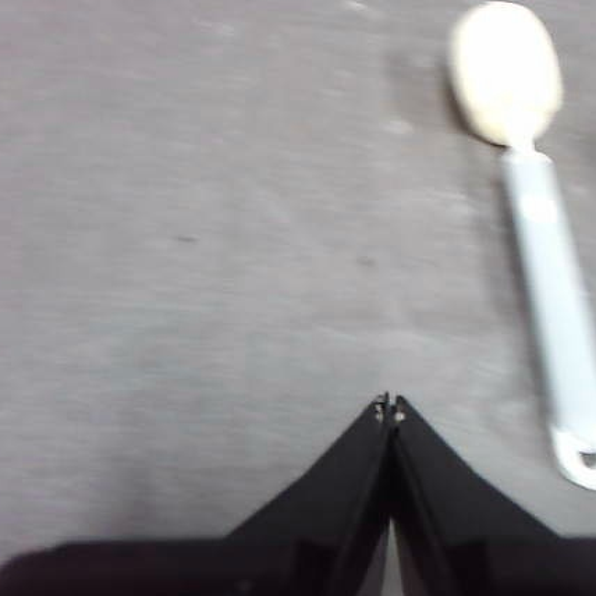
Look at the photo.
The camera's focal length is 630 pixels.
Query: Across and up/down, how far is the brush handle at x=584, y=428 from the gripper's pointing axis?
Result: 6.4 cm right / 4.3 cm down
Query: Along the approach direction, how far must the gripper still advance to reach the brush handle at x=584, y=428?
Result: about 6.3 cm
